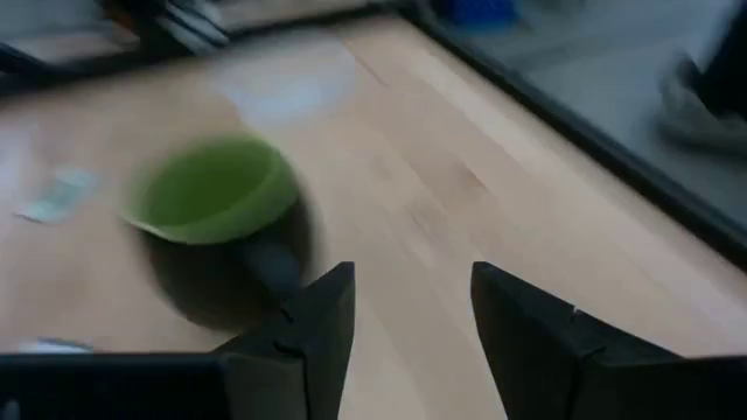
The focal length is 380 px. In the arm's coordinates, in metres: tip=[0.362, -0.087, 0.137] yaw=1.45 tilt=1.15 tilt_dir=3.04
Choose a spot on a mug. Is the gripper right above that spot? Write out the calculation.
Mug: at (242, 187)
Where the gripper would land: below the image
Error right in the image ≈ -0.099 m
Error up in the image ≈ 0.116 m
Image right, in the arm's axes = (cos(yaw), sin(yaw)) = (cos(1.45), sin(1.45)) = (0.121, 0.993)
Image up, in the arm's axes = (-sin(yaw), cos(yaw)) = (-0.993, 0.121)
Move = error right · image right + error up · image up = -0.099 · (0.121, 0.993) + 0.116 · (-0.993, 0.121) = (-0.127, -0.084) m
Goal = tip + move = (0.362, -0.087) + (-0.127, -0.084) = (0.235, -0.171) m
Length of the move = √((-0.127)² + (-0.084)²) = 0.152 m
Lined up (within 0.02 m)? 0.152 ≥ 0.02, so no
